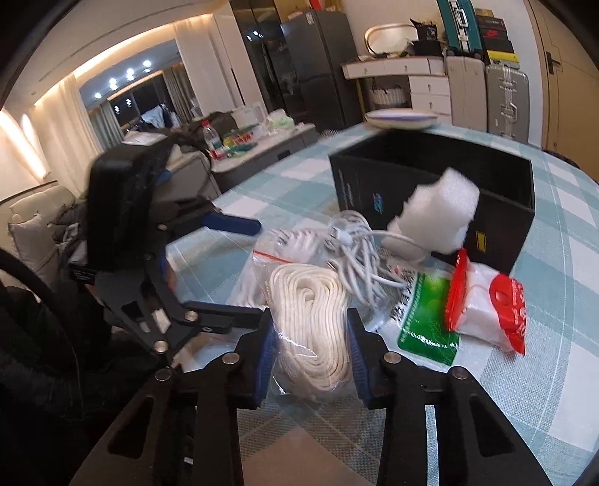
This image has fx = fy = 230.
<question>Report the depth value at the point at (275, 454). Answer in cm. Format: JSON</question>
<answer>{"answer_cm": 10}</answer>
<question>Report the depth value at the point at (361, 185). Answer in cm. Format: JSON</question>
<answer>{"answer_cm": 19}</answer>
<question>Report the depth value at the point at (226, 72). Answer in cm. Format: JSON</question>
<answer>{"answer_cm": 246}</answer>
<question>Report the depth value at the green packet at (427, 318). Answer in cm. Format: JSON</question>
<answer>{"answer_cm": 13}</answer>
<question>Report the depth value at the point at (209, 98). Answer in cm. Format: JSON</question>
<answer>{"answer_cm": 263}</answer>
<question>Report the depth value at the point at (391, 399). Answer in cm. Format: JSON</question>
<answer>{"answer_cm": 6}</answer>
